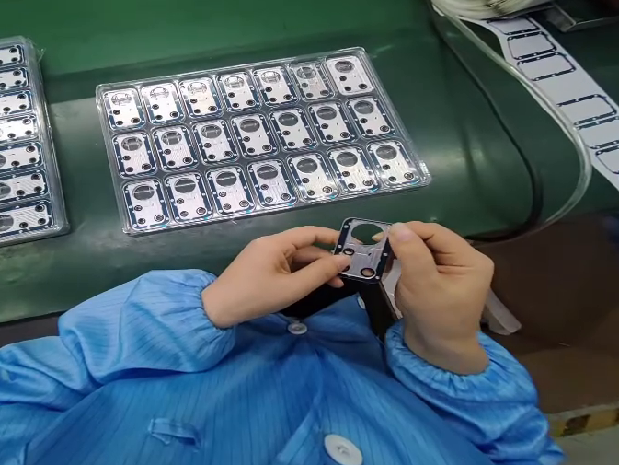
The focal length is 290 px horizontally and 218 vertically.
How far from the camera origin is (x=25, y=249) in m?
0.231

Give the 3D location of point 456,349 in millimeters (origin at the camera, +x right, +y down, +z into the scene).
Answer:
(97, 107, 273)

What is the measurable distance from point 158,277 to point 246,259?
0.078m

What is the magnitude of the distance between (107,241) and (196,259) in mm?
94

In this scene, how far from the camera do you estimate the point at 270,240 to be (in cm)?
23.3

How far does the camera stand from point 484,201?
38.6cm

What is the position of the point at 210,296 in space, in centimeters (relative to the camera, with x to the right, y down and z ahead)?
(-7.1, 6.2, 21.5)

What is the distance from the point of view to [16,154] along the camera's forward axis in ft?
0.715

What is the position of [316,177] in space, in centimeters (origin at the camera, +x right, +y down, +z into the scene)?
(0.6, -7.7, 31.7)

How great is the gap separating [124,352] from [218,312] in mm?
75

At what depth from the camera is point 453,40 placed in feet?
1.248

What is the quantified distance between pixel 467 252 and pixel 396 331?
139 millimetres

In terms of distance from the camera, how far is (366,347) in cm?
41.5

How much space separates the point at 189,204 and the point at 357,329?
11.88 inches

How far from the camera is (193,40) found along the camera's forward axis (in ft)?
1.026

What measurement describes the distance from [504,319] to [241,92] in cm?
94.5

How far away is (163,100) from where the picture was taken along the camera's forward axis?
0.896ft

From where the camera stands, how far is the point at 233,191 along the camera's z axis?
0.952 ft

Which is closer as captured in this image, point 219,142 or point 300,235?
point 300,235
